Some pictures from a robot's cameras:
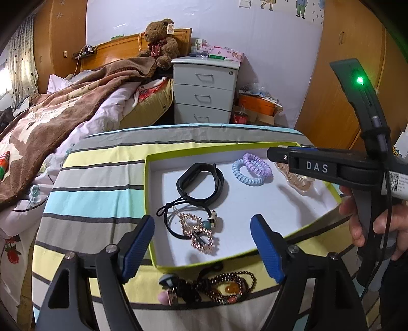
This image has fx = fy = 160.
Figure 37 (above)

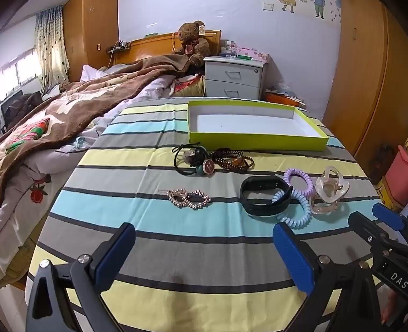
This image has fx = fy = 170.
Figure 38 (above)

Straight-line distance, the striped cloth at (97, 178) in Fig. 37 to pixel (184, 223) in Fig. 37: 160 mm.
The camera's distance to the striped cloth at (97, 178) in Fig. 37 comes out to 209 mm.
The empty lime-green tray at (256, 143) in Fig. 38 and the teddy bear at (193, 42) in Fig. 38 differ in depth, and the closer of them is the empty lime-green tray.
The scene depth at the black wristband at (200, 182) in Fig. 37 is 218 mm.
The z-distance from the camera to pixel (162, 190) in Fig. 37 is 204 mm.
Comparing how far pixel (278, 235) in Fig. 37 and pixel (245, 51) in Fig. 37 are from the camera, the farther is pixel (245, 51) in Fig. 37.
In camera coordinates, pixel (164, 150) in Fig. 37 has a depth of 262 mm.
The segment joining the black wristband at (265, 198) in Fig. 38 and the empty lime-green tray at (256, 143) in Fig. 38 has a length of 99 mm.
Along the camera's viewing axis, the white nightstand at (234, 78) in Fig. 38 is 975 mm out.
